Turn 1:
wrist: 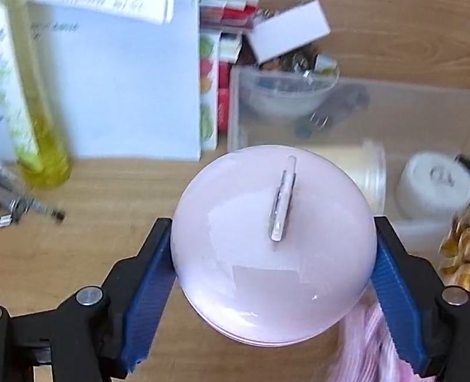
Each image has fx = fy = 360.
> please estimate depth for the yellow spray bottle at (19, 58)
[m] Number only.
0.207
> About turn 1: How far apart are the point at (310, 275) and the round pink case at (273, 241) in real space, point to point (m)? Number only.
0.013
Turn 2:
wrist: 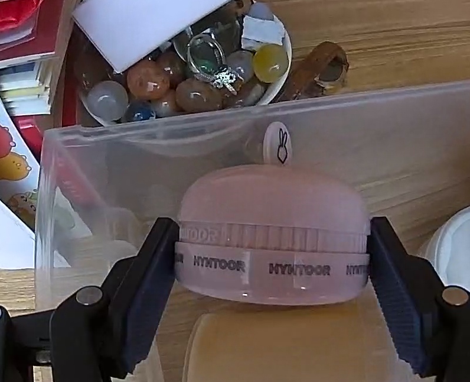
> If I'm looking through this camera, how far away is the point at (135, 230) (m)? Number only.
0.174
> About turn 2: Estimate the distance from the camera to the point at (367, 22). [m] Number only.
0.241
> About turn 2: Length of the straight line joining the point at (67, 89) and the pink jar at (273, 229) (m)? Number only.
0.117
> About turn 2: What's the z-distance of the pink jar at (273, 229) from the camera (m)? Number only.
0.090
